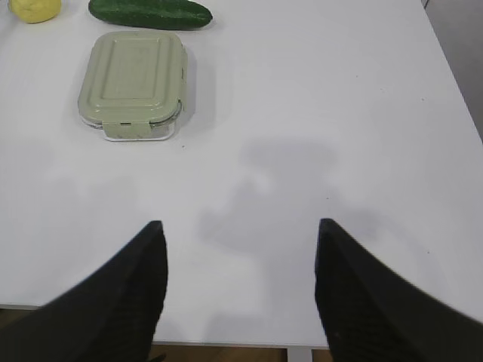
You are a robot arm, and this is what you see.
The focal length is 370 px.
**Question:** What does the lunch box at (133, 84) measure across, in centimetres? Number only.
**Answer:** 11.1

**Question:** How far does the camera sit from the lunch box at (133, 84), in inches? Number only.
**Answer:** 15.5

